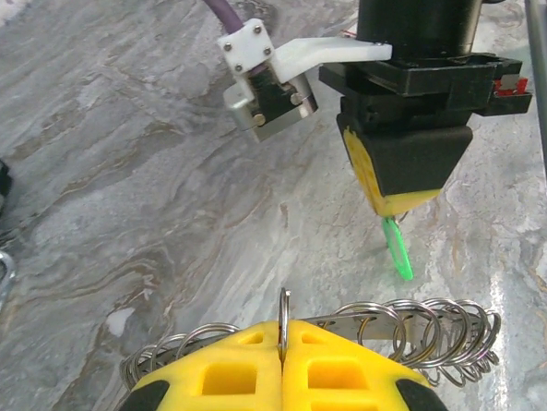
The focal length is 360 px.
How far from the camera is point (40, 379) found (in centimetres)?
24.8

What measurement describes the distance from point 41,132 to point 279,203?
290 millimetres

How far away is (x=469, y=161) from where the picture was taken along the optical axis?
0.304 meters

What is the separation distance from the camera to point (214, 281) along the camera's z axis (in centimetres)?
27.2

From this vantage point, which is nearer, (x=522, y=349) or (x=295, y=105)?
(x=295, y=105)

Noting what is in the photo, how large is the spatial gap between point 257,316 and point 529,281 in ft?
0.613

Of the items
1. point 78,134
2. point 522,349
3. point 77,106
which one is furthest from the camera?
point 77,106

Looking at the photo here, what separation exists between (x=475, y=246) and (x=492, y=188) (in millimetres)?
56

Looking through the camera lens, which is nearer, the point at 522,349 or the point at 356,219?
the point at 522,349

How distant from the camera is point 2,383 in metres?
0.250

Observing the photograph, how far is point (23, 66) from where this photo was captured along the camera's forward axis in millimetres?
483

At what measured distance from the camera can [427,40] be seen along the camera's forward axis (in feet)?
0.527

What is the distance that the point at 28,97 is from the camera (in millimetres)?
439

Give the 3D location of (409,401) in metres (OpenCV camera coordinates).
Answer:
(0.022, 0.031, 0.057)

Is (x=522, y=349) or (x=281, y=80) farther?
(x=522, y=349)

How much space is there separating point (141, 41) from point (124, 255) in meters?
0.320

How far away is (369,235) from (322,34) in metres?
0.276

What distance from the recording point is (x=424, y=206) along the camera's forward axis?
28.4 centimetres

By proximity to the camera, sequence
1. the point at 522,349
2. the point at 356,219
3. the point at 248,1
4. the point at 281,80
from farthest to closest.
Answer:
1. the point at 248,1
2. the point at 356,219
3. the point at 522,349
4. the point at 281,80

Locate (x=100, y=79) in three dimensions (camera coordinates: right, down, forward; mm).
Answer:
(-212, -153, 440)

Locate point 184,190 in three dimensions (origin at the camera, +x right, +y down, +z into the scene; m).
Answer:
(-0.080, -0.013, 0.325)

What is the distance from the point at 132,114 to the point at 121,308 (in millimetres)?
219

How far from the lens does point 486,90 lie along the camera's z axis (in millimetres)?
151
